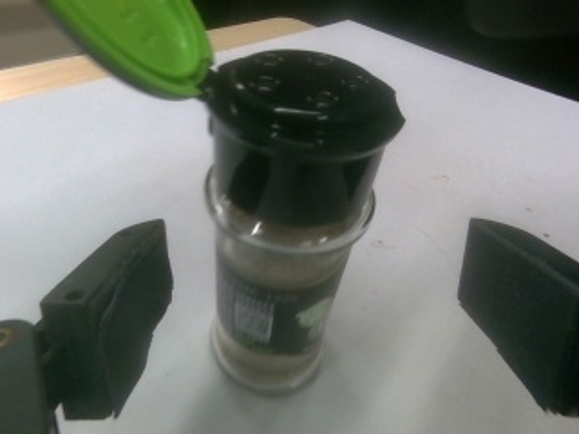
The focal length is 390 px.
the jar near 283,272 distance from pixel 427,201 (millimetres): 164
